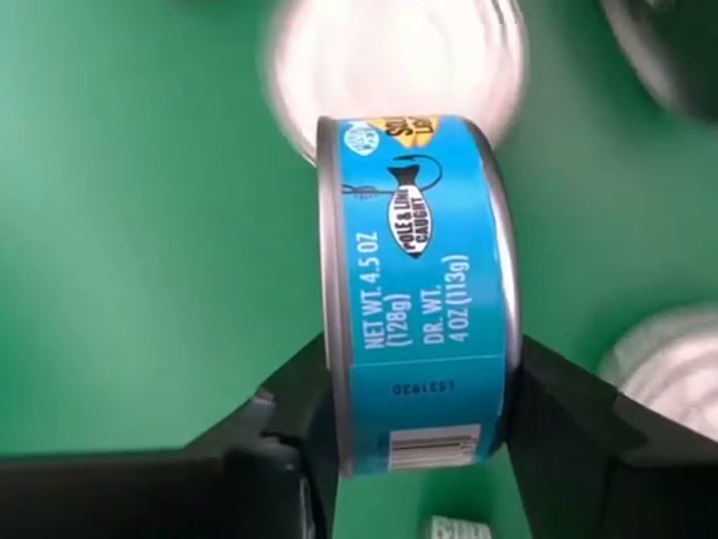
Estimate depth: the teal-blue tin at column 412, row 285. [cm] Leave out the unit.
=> 9
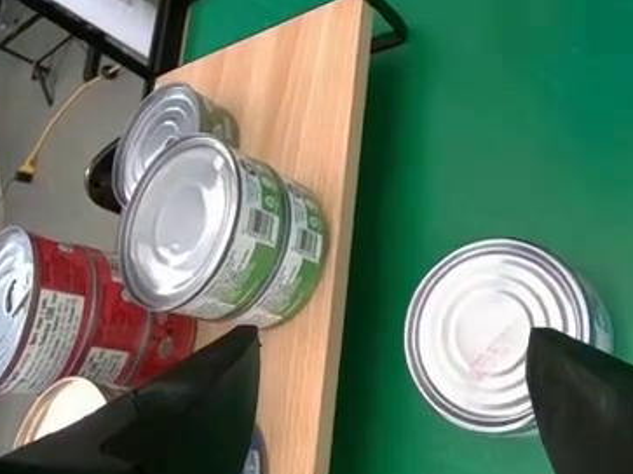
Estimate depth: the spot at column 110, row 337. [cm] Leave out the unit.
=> 29
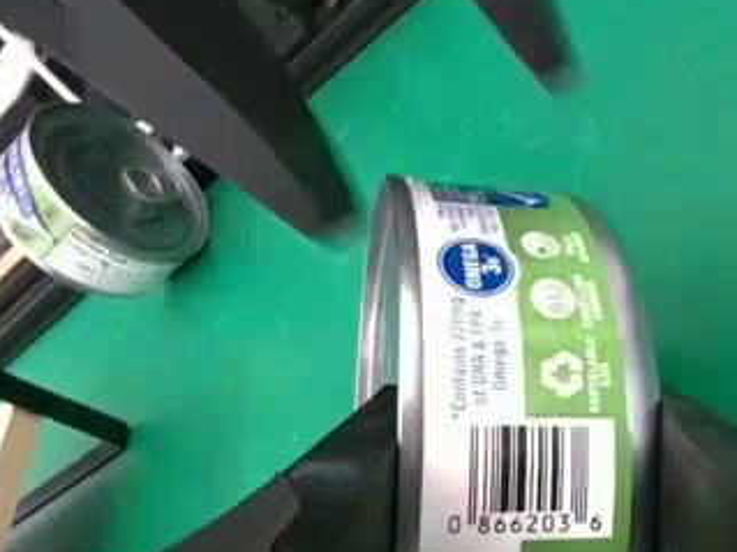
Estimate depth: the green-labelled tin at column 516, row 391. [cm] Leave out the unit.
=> 9
